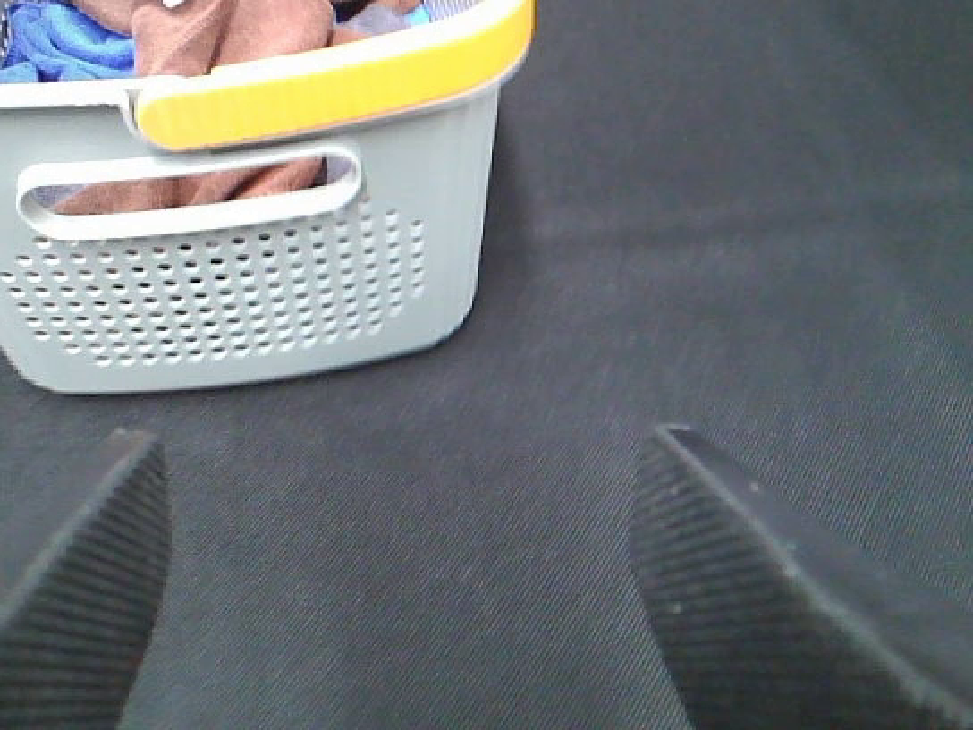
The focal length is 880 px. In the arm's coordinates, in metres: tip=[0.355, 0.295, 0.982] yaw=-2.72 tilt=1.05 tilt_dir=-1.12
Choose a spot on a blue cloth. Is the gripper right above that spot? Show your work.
Blue cloth: pixel (52, 42)
Spot straight below the gripper: below the image
Error right in the image: about -0.193 m
Error up in the image: about 0.345 m
Image right, in the arm's axes = (cos(yaw), sin(yaw)) = (cos(-2.72), sin(-2.72)) = (-0.912, -0.409)
Image up, in the arm's axes = (-sin(yaw), cos(yaw)) = (0.409, -0.912)
Move = error right * image right + error up * image up = -0.193 * (-0.912, -0.409) + 0.345 * (0.409, -0.912) = (0.317, -0.236) m
Target = tip + move = (0.355, 0.295) + (0.317, -0.236) = (0.672, 0.059) m
Length of the move = sqrt(0.317^2 + (-0.236)^2) = 0.395 m
Lined up (within 0.02 m)? 0.395 >= 0.02, so no
